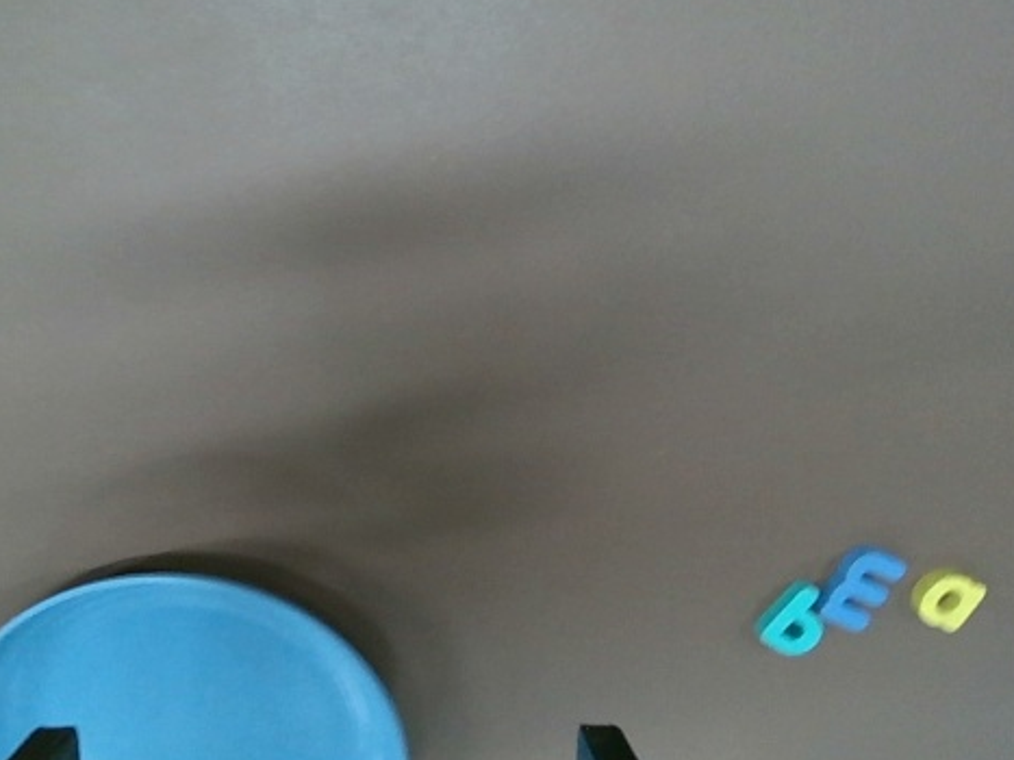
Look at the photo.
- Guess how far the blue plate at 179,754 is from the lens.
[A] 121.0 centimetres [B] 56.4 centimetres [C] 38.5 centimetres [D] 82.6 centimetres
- C
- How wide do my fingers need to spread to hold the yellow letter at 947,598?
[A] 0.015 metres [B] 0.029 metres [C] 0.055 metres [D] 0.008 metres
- B
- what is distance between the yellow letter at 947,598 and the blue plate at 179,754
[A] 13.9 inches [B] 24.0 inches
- A
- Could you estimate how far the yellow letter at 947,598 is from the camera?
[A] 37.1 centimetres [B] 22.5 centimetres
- A
